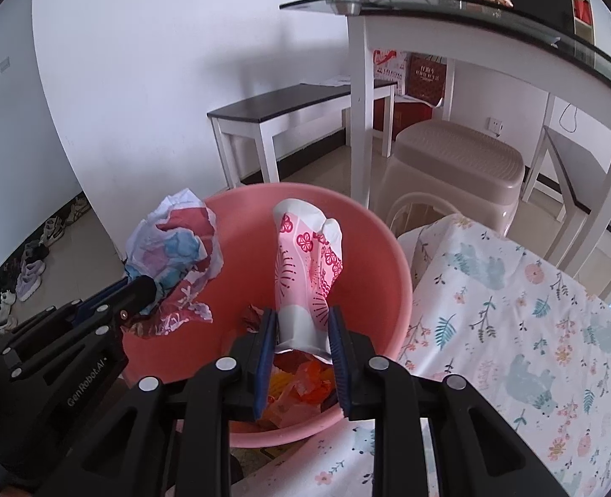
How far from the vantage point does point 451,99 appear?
1.120 metres

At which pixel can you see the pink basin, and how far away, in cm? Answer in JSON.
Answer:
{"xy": [385, 240], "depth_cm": 18.5}

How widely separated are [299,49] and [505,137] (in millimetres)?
1285

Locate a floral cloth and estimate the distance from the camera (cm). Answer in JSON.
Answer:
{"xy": [511, 328], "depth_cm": 15.4}

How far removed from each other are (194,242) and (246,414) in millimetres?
119

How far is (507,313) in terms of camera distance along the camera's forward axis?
0.539ft

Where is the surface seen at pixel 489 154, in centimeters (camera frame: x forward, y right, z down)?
(40.1, 37.0, -18.8)

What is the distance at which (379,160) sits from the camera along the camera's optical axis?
1.383m

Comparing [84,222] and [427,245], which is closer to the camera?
[427,245]

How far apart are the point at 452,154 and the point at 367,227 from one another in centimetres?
33.2

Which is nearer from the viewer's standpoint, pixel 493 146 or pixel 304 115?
pixel 493 146

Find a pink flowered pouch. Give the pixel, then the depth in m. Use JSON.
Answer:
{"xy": [307, 261], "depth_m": 0.125}

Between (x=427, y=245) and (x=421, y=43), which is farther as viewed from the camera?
(x=421, y=43)

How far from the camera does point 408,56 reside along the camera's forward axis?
112.7 cm

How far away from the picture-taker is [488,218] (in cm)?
37.0

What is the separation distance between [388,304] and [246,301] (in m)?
0.206

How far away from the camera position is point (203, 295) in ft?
0.887

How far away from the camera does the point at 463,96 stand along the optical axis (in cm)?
115.8

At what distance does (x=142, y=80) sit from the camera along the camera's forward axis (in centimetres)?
57.0

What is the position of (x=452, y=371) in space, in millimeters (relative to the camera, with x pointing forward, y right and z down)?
(143, 102, 84)
